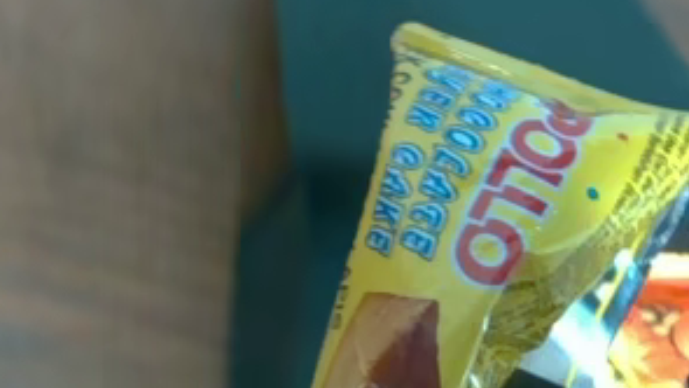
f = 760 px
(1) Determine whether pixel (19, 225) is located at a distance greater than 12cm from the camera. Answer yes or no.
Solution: yes
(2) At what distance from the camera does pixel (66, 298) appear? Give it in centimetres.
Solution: Roughly 26.8cm.
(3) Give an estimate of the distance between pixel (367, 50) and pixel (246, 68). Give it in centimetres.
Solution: About 7.1cm apart.
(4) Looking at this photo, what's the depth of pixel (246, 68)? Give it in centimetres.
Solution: I'd say 31.8cm.
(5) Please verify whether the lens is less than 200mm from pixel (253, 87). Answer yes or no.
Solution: no
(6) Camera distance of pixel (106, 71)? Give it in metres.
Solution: Estimated at 0.299m.
